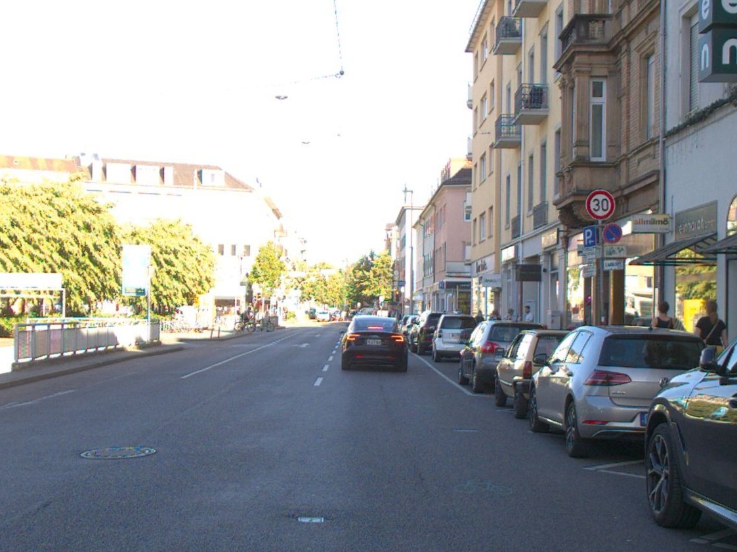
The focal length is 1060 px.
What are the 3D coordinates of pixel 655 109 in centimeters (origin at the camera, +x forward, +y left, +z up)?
(2508, -672, 370)

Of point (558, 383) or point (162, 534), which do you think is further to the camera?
point (558, 383)

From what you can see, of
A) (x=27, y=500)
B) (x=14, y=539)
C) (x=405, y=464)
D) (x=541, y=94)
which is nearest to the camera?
(x=14, y=539)

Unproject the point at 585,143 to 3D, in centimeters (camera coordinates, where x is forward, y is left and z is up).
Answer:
(2865, -582, 339)

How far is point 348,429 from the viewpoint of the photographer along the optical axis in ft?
44.1

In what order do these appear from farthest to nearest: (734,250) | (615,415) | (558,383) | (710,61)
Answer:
(734,250) → (710,61) → (558,383) → (615,415)

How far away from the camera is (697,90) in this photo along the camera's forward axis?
2238 cm

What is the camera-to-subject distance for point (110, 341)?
3565 cm

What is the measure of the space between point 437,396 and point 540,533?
12.2 m

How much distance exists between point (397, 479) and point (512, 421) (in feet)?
19.6

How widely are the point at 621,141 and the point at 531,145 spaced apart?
48.6ft

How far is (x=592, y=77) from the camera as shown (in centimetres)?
2894

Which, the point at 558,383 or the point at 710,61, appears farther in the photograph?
the point at 710,61

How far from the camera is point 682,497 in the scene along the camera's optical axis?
776 centimetres

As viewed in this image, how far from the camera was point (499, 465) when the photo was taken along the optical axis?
34.9ft

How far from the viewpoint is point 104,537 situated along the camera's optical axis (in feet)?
22.6

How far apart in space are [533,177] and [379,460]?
32547 mm

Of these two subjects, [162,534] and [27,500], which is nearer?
[162,534]

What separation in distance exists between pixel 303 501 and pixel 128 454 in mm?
3122

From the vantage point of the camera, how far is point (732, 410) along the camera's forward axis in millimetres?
6622

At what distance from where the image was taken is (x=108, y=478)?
943 cm

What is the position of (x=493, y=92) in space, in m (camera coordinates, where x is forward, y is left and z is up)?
(56.90, -6.63, 9.32)

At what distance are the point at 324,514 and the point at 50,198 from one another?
47.1 m
